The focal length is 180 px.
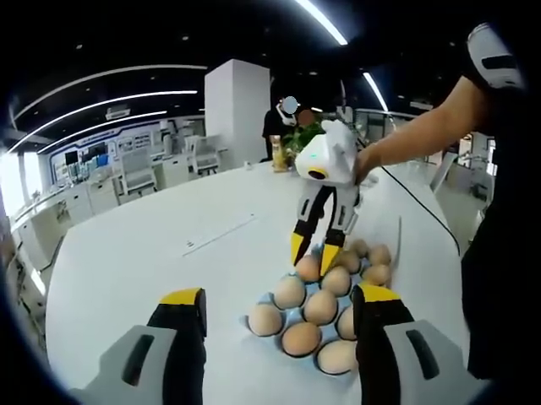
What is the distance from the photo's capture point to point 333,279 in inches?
8.57

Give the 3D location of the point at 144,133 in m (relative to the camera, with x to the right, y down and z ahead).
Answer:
(-3.868, -2.100, 3.880)

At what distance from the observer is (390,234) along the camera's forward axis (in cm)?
37.2

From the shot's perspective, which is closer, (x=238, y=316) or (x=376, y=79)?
(x=238, y=316)

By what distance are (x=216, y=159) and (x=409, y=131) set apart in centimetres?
288.8

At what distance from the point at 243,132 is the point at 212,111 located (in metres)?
0.896

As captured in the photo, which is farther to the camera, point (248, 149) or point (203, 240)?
point (248, 149)

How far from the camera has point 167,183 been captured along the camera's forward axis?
83.29 inches

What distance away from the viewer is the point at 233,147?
2910 millimetres

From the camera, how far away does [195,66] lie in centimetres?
258.3

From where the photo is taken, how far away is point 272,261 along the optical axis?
12.83 inches

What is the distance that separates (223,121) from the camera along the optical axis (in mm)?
2923

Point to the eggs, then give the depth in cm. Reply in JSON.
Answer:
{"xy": [320, 306], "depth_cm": 18.1}

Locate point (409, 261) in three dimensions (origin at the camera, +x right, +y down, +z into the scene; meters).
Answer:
(0.274, 0.115, 0.280)

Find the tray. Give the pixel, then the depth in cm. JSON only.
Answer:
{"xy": [292, 316], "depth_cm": 18.2}

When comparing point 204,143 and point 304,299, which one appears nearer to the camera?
point 304,299

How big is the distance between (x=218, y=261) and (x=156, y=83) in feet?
15.067

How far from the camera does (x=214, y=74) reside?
274.0 centimetres

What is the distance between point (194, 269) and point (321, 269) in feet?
0.759
